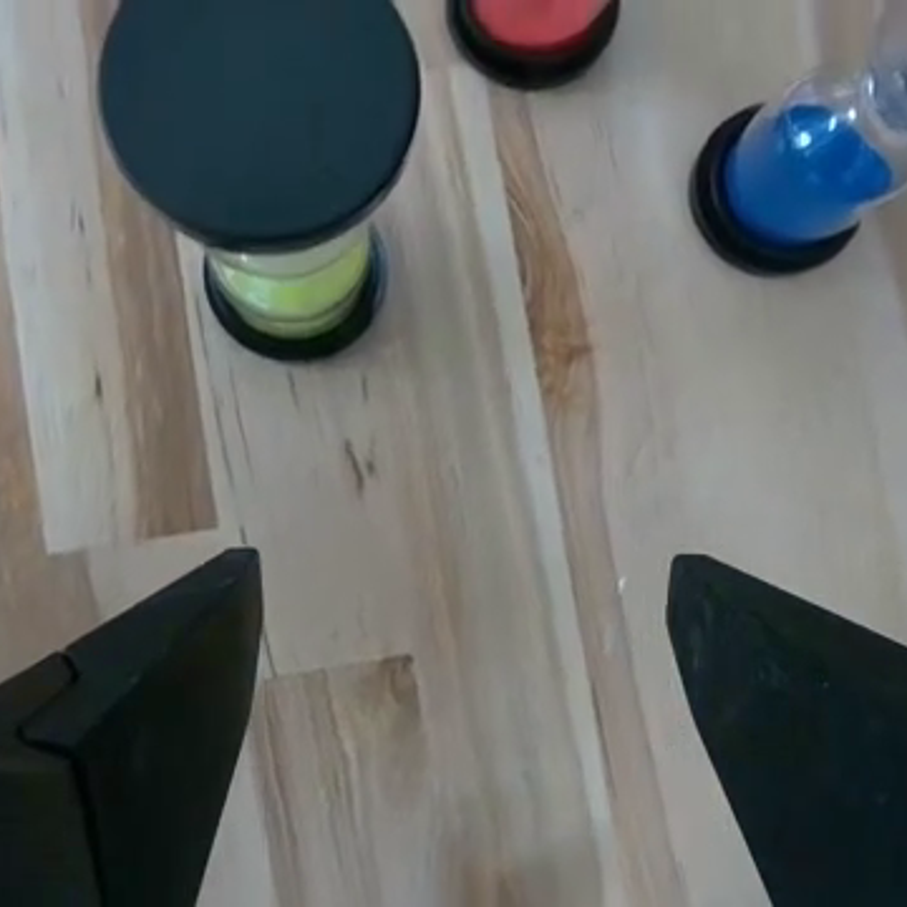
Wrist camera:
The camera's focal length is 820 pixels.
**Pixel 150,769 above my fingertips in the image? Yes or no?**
no

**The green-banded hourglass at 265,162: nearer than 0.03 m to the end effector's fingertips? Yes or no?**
no

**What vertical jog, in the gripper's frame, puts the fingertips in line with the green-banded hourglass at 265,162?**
up 0.056 m

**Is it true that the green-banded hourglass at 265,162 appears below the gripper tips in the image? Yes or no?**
no

